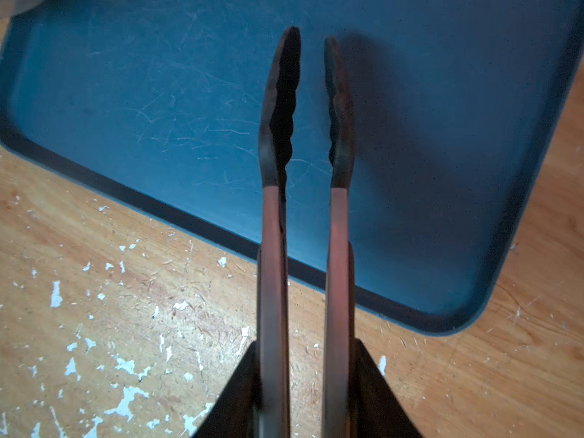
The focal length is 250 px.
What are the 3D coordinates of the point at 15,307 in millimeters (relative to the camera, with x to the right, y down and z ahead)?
(-219, 65, 211)

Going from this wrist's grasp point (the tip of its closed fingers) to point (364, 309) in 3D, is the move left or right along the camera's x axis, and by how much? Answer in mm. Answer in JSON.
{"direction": "right", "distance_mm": 43}

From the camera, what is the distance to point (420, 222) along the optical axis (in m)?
0.167

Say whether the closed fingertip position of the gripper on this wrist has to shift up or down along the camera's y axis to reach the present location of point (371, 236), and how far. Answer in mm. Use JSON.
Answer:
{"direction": "up", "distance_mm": 37}

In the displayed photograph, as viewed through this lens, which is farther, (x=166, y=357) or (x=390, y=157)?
(x=166, y=357)

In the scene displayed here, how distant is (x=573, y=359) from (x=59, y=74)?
423mm

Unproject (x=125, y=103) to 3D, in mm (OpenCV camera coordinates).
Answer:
(-125, -82, 192)

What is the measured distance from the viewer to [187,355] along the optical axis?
0.194 metres

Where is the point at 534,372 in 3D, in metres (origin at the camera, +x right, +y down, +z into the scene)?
(0.169, 0.100, 0.162)

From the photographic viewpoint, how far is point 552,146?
15.9 centimetres

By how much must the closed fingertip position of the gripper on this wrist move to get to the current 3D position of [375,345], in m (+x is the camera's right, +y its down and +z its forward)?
(0.055, 0.036, 0.080)

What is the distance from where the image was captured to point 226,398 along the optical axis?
0.226 ft

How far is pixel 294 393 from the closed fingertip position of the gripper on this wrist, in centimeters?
11.3

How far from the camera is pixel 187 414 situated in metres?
0.194

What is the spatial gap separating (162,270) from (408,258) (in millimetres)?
183

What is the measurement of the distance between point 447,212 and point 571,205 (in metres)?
0.085

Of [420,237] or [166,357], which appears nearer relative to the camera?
[420,237]

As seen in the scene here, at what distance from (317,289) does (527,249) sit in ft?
0.489

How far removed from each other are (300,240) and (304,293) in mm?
37

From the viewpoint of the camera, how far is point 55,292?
20.6cm

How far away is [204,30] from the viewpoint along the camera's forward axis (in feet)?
0.602

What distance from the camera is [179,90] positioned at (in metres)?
0.186

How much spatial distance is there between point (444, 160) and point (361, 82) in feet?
0.256

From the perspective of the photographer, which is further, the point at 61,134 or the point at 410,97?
the point at 61,134

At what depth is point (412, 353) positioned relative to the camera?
0.567ft
